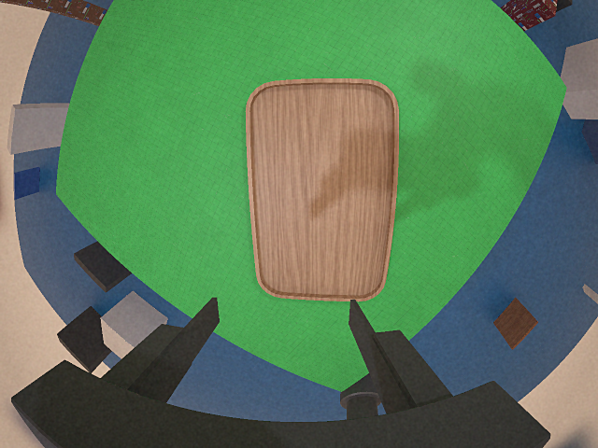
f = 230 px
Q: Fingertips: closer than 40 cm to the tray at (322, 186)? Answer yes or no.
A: Yes
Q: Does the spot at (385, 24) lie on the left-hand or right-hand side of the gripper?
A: Right
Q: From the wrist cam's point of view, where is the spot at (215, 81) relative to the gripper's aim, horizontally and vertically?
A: 9.6 cm left, then 23.2 cm up
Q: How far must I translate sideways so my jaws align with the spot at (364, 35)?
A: 8.9 cm right
